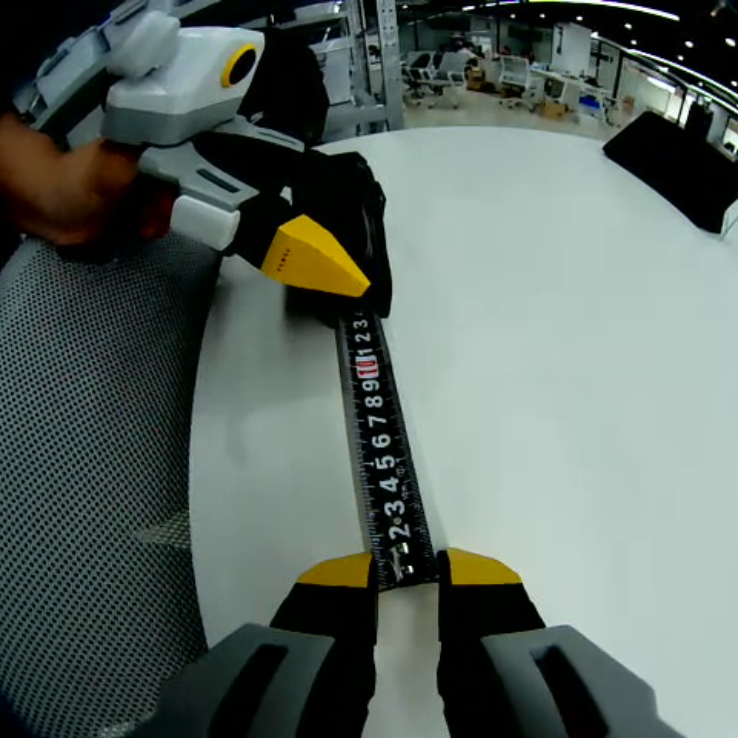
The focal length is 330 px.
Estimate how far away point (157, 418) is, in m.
0.171
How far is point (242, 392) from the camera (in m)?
0.172
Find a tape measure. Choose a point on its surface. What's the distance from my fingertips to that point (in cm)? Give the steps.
Where the fingertips would meet: at (418, 537), depth ≈ 12.5 cm
Tape measure: at (397, 531), depth ≈ 10.9 cm
Forward = object depth − fingertip depth = 10.9 − 12.5 = -1.6 cm
Right of the fingertips ≈ -0.8 cm
Down from the fingertips ≈ -1.1 cm
Straight-line distance = √(forward² + right² + down²) = √((-1.6)² + (-0.8)² + (-1.1)²) = 2.1 cm
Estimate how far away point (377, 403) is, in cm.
14.4
